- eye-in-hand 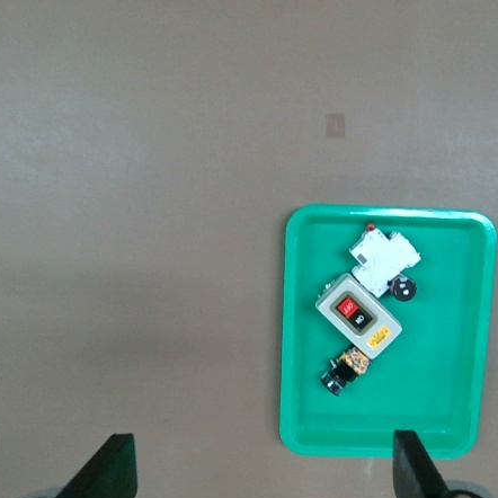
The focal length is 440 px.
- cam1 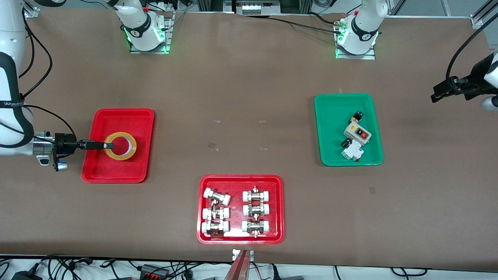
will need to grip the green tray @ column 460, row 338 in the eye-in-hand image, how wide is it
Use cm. 26.5 centimeters
